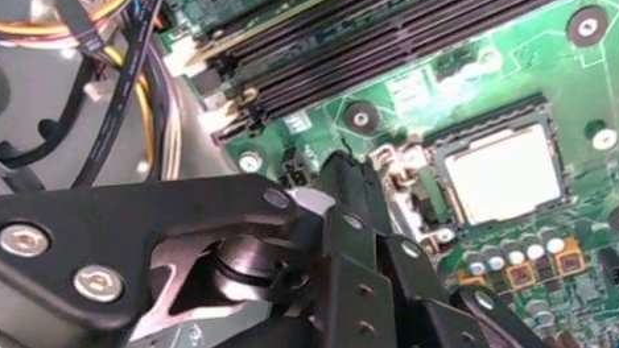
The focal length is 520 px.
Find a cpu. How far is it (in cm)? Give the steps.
Location: (502, 174)
Edges: (455, 195), (552, 157)
Size in pixels = sqrt((552 - 455)^2 + (195 - 157)^2) = 104 px
Real size: about 3.5 cm
Distance from the camera = focal length * real size / size in pixels = 520 * 3.5 / 104 = 17.5 cm
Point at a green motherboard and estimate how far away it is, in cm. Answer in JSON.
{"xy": [574, 79], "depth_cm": 16.9}
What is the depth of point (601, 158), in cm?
18.3
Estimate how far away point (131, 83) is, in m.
0.169
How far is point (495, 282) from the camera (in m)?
0.215
